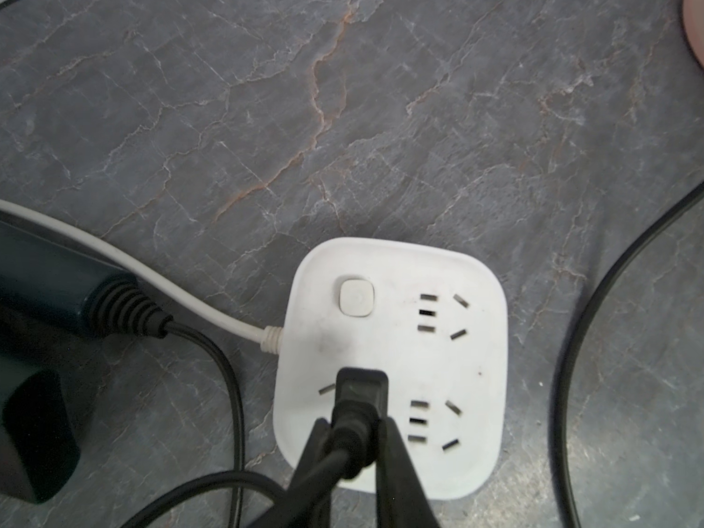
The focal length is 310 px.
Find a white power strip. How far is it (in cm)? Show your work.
Location: (400, 309)
Edges: (280, 352), (506, 382)
Size in pixels = sqrt((506 - 280)^2 + (382 - 352)^2) = 228 px
Physical size: about 9.5 cm
Distance from the camera = focal length * physical size / size in pixels = 310 * 9.5 / 228 = 12.9 cm
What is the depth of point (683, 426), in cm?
16.0
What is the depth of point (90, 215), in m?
0.171
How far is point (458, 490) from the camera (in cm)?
12.4
